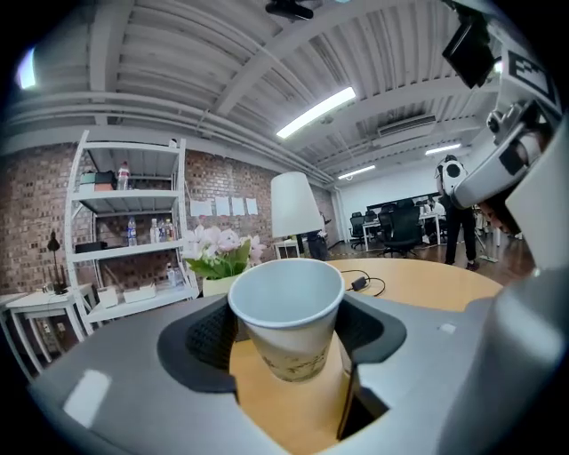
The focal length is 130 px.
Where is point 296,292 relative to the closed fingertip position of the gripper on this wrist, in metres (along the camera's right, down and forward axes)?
(0.004, 0.009, 0.009)

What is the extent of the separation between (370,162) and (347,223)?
8.185 feet

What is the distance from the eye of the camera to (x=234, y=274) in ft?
0.97

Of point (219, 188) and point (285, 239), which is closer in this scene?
point (219, 188)

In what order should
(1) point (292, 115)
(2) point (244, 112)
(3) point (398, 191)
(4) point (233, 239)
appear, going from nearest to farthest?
(4) point (233, 239)
(2) point (244, 112)
(1) point (292, 115)
(3) point (398, 191)

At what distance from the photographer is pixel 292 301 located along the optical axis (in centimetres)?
11.8

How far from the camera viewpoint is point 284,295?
11.9 cm

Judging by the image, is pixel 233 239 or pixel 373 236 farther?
pixel 373 236

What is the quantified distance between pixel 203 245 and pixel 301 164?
3569 millimetres

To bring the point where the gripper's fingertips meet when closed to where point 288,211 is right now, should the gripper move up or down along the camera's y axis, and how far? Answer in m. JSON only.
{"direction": "up", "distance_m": 0.095}

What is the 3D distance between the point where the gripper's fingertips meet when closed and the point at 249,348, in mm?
229

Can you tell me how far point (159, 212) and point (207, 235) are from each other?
5.179 ft

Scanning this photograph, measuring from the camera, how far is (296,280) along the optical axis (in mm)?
120

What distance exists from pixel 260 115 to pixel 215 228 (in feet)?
8.16

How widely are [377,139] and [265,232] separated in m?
3.18

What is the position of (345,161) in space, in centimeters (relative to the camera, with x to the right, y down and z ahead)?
(177.7, -190.5, 343.5)

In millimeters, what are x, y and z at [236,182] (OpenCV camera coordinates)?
(-780, -751, 2119)

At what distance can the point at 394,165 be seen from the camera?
3.58m

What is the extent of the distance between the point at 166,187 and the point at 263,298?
1.93 meters

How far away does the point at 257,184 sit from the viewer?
97.23 inches

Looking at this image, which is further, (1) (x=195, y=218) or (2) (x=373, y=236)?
(2) (x=373, y=236)

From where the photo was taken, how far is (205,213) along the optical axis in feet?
5.46

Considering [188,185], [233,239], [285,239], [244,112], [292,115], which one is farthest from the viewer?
[285,239]

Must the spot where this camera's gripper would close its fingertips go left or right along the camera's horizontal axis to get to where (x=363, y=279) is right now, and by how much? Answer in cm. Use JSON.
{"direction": "right", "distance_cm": 24.8}

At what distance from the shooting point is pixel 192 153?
1.57 m

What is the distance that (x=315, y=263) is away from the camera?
115 mm

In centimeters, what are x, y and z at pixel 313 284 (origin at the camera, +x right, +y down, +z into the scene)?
(2.7, 5.2, 11.5)
